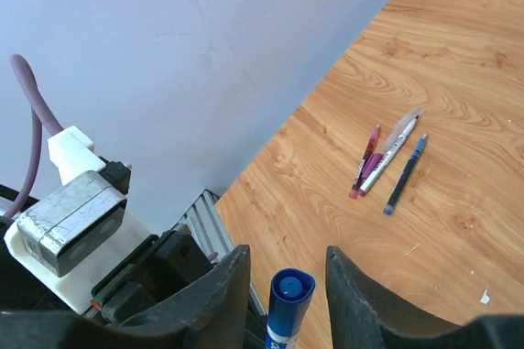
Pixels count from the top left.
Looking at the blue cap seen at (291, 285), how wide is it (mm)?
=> Approximately 15mm
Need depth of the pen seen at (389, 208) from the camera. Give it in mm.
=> Approximately 453mm
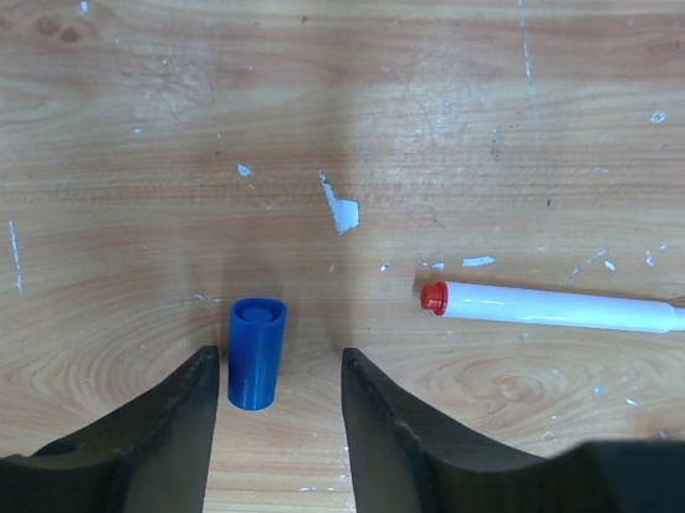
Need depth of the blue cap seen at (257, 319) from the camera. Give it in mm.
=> Approximately 135mm
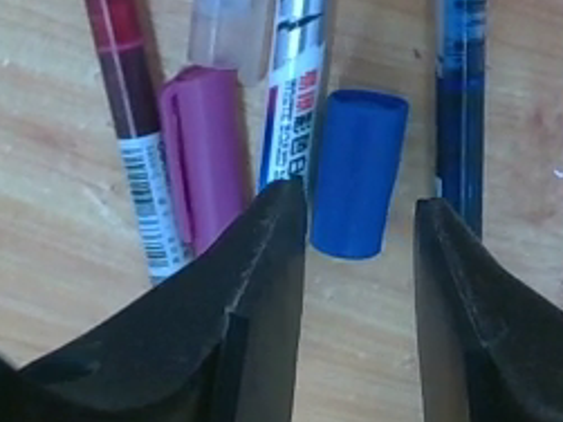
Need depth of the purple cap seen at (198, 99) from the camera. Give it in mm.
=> Approximately 171mm
